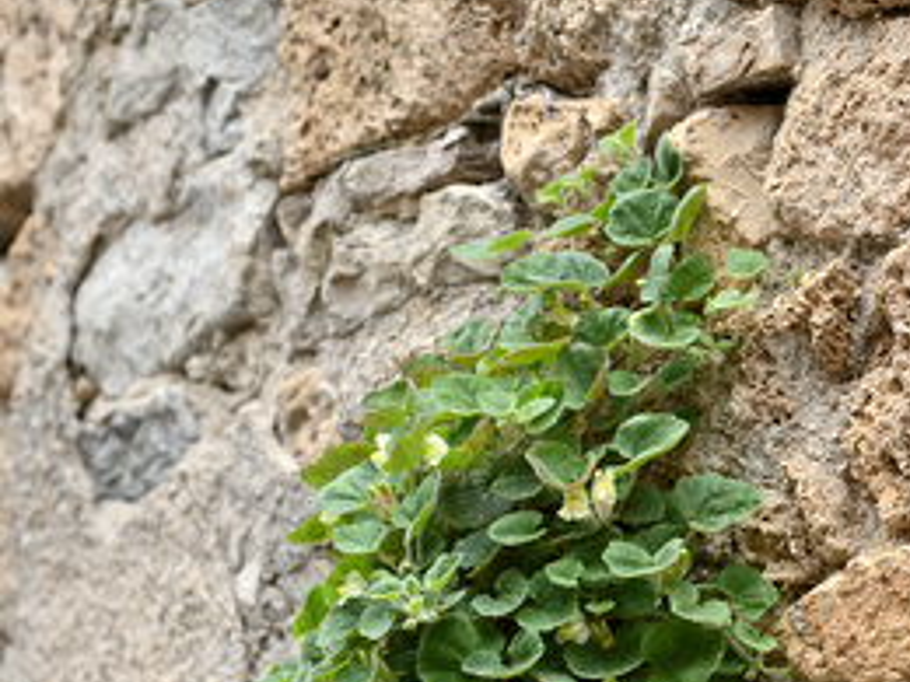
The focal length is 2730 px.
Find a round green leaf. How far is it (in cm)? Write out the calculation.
Pixel: (554, 274)
Endpoints: (505, 274), (607, 271)
Size in pixels = sqrt((607 - 505)^2 + (274 - 271)^2) = 102 px
Actual size ≈ 5.2 cm
Depth = focal length * actual size / size in pixels = 2730 * 5.2 / 102 = 139.2 cm
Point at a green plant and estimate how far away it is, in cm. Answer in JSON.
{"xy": [547, 676], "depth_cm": 133.2}
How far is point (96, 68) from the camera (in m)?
1.93
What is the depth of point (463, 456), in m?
1.37
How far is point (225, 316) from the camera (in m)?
1.76
